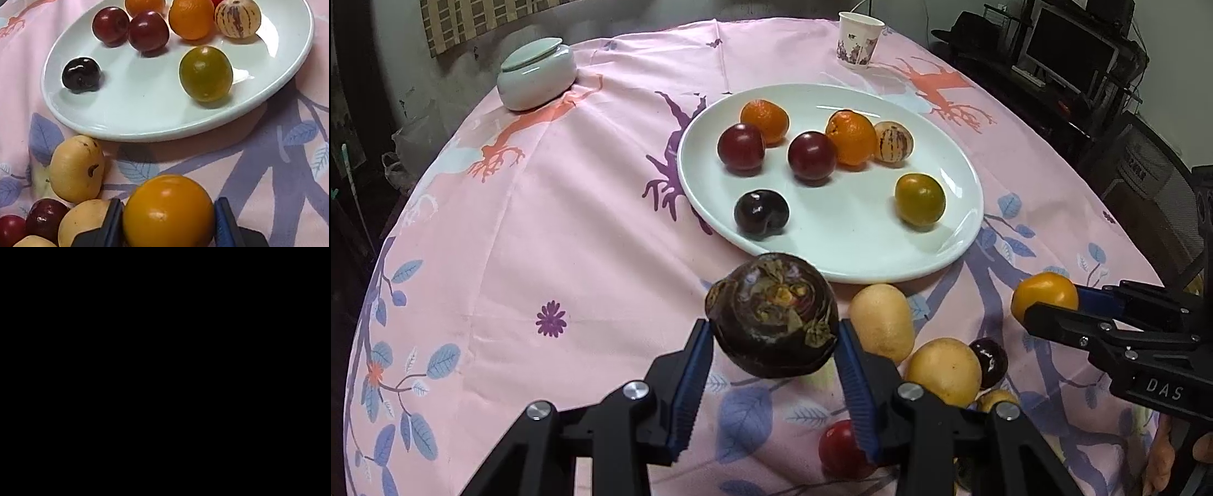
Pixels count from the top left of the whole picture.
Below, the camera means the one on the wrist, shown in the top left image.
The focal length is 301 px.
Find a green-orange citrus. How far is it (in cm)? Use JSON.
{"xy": [206, 73], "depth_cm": 19.9}
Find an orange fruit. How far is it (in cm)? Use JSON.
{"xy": [168, 220], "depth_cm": 10.2}
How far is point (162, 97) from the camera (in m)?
0.240
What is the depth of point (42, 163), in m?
0.234
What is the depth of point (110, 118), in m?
0.240
